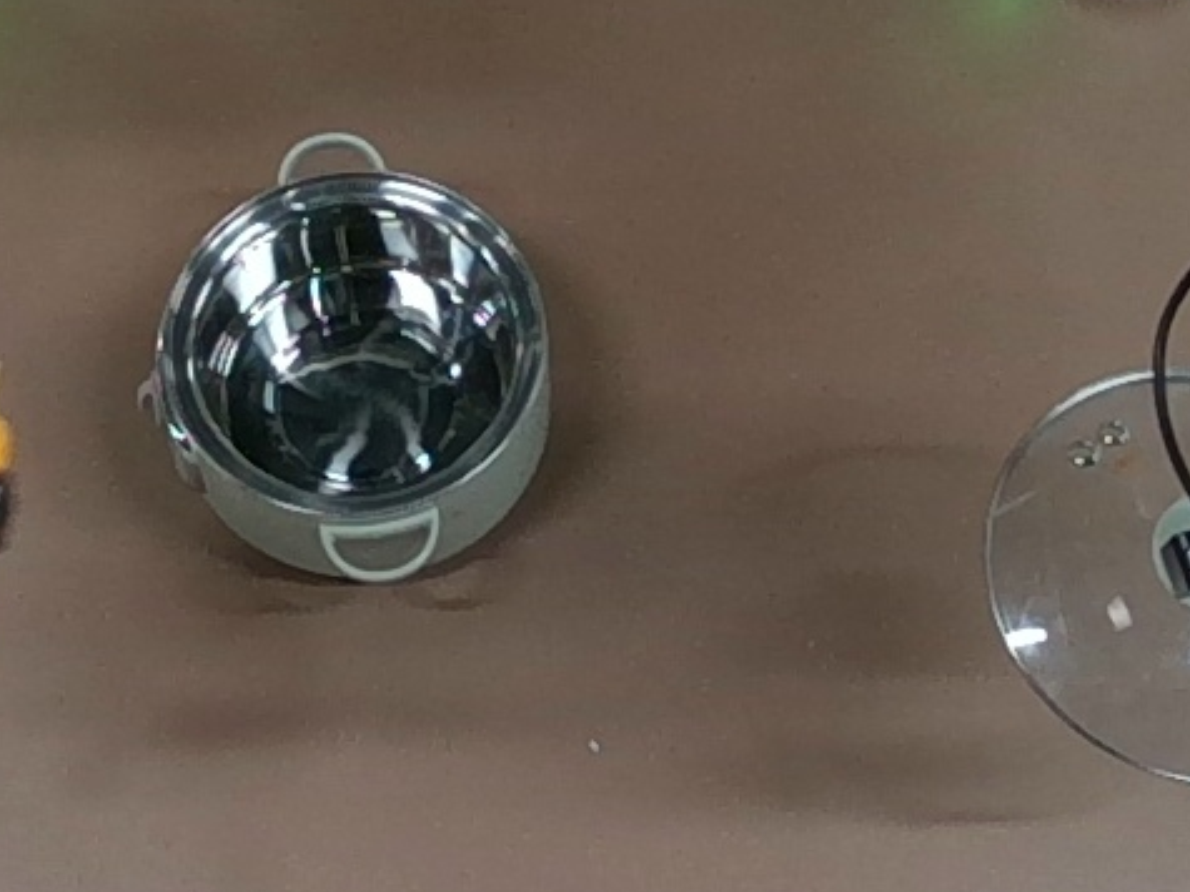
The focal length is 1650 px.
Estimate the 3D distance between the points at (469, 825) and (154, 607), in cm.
25.7
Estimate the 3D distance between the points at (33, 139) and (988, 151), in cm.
70.5
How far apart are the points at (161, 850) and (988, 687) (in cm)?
54.1
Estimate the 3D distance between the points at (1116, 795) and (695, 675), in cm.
27.4
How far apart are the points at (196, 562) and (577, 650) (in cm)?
26.4
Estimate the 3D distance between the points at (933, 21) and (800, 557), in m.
0.451
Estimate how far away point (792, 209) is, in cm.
119.4
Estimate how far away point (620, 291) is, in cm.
117.7
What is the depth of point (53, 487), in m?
1.139
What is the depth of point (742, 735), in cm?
106.2
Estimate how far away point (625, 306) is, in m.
1.175
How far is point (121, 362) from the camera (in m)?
1.161
